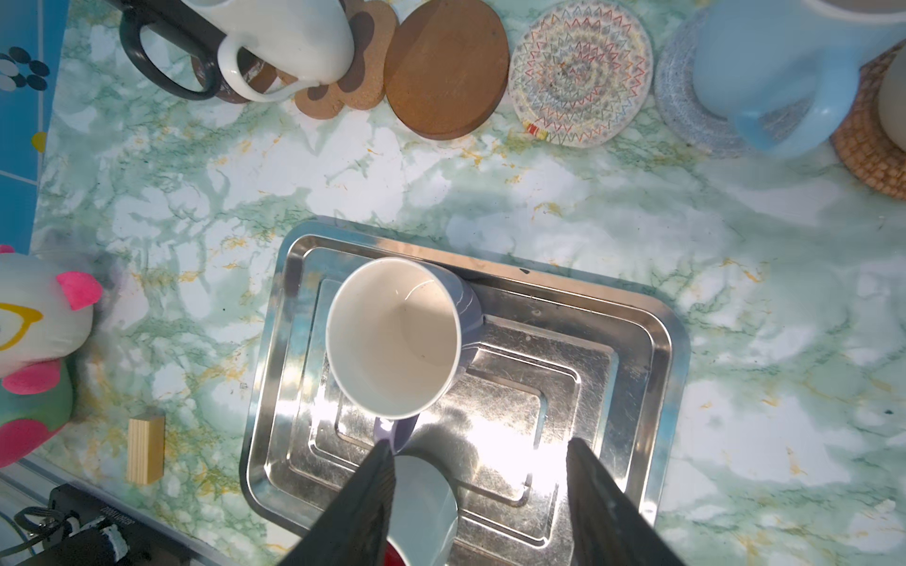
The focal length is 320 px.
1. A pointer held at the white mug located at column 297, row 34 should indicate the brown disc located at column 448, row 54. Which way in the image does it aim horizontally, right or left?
Right
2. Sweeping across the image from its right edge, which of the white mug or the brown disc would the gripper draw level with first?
The brown disc
